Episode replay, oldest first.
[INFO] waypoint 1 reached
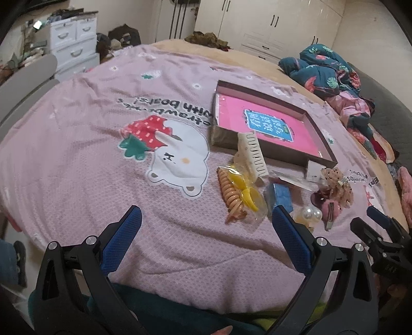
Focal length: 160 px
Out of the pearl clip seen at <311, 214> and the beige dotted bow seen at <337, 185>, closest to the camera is the pearl clip.
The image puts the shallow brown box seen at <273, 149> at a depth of 26 centimeters.
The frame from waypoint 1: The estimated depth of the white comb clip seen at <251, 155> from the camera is 22 centimeters.
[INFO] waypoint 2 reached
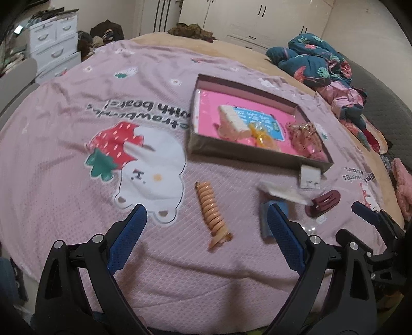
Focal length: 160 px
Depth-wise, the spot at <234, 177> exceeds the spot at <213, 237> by 6 centimeters.
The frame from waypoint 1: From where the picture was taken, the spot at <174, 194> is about 19 centimeters away.
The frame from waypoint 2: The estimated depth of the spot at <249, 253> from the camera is 15 centimeters.
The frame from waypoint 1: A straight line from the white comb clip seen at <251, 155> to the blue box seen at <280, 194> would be 7 centimeters long.
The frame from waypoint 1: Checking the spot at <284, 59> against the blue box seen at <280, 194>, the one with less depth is the blue box seen at <280, 194>.
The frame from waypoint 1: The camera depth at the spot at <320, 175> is 27 centimeters.
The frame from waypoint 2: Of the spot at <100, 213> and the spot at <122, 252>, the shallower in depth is the spot at <122, 252>.
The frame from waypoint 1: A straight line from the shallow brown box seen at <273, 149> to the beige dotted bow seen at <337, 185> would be 15 centimeters long.
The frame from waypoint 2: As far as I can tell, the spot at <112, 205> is 15 centimeters from the camera.
